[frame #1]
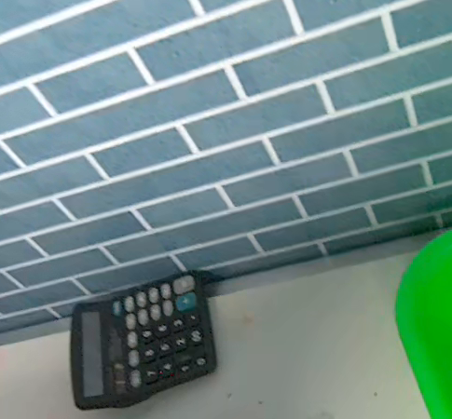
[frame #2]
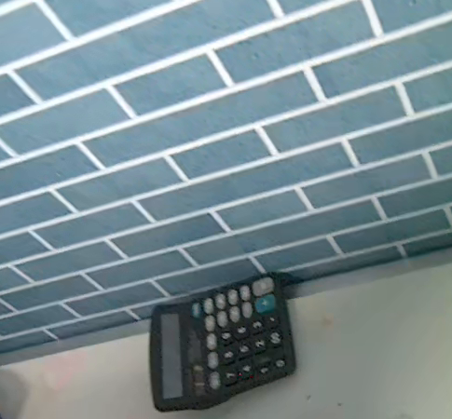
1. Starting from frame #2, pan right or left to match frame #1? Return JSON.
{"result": "right"}
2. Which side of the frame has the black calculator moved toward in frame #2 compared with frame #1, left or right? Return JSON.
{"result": "right"}
